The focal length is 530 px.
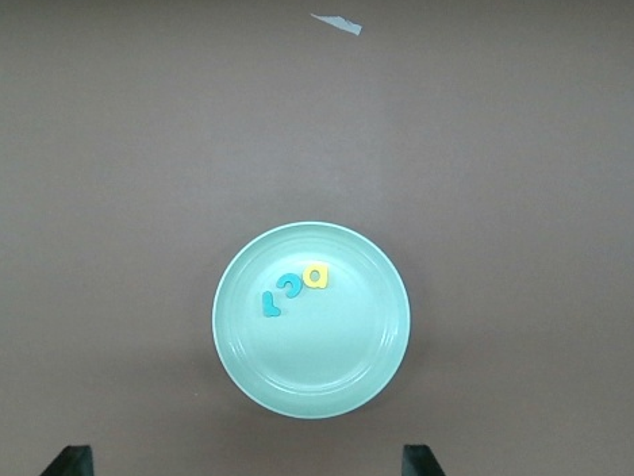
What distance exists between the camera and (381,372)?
0.525 metres

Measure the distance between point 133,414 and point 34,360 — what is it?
0.121 meters

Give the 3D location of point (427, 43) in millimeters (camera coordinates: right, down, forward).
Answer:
(115, -202, 561)

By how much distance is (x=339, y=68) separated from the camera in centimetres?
55.6

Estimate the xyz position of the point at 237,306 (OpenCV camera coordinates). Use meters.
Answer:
(-0.082, 0.070, 0.533)

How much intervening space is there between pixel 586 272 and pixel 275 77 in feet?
1.253

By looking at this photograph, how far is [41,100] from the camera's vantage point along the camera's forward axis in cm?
54.4

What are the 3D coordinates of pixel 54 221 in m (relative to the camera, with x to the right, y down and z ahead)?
(-0.279, -0.018, 0.540)

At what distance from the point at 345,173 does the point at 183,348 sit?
250 millimetres

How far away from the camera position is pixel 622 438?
1.819 ft

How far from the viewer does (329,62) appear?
55.6 centimetres

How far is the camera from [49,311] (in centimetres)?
53.7

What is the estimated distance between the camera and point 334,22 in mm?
558

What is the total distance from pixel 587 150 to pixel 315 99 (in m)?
0.287

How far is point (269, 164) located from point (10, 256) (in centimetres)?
29.5

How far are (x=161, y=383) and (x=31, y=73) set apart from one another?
0.358m

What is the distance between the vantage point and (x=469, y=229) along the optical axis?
55.6cm

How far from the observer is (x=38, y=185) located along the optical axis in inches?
21.29
